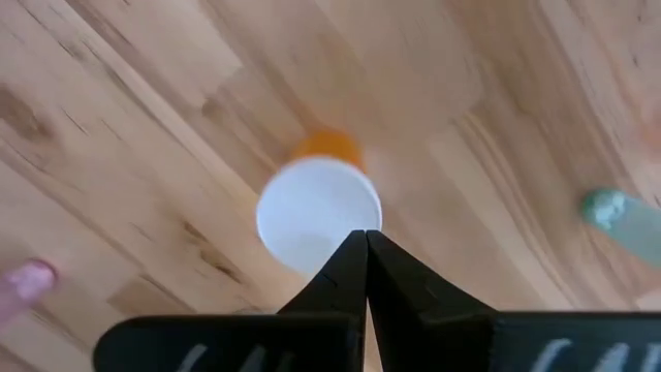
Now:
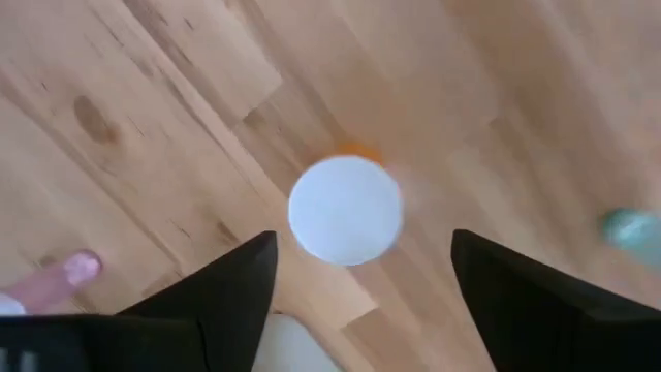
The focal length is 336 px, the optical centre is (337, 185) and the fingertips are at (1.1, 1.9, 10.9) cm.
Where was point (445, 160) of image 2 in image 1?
[423, 147]
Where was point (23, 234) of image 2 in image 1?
out of view
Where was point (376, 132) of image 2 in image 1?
[350, 119]
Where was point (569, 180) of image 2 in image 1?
[550, 163]
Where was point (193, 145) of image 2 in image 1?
[144, 138]
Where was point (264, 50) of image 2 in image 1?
[218, 26]
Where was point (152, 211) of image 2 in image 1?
[105, 213]
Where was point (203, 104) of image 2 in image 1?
[150, 92]
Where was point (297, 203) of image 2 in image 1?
[266, 208]
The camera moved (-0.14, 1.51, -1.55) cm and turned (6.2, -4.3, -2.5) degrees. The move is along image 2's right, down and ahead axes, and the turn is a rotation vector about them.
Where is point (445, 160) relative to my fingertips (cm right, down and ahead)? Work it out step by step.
Match in image 1: (423, 147)
Lens distortion: small
Corrected for the turn = (423, 147) rotated by (-6.2, 4.3, 2.5) degrees = (451, 187)
Disparity in y = 187 - 160 = 27 px
Pixels from centre = 187 - 185 = 2 px
Depth = (focal length · move down - pixels from centre · move ahead) / disparity = (336 · 1.51 - 2 · (-1.55)) / 27 = (507.36 - (-3.1)) / 27 = 510.46 / 27 = 18.9 cm
Right of the camera = (x - centre x) · depth / focal length = (445 - 337) · 18.9 / 336 = 6.1 cm
Down from the camera = (y - centre y) · depth / focal length = (160 - 185) · 18.9 / 336 = -1.4 cm
From the fingertips = (right, down, depth) - fingertips = (6.1, -1.4, 18.9) - (1.1, 1.9, 10.9) = (5.0, -3.3, 8.0) cm
If I closed now, would that point be between the fingertips? no
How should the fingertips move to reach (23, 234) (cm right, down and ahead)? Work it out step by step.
Match in image 1: out of view, so can't triangulate
Estimated depth ≈ 23.0 cm
Right of the camera ≈ -21.8 cm
Down from the camera ≈ 3.4 cm
From the fingertips = (right, down, depth) - fingertips = (-21.8, 3.4, 23.0) - (1.1, 1.9, 10.9) = (-22.9, 1.5, 12.1) cm
If I closed now, would that point be between the fingertips? no
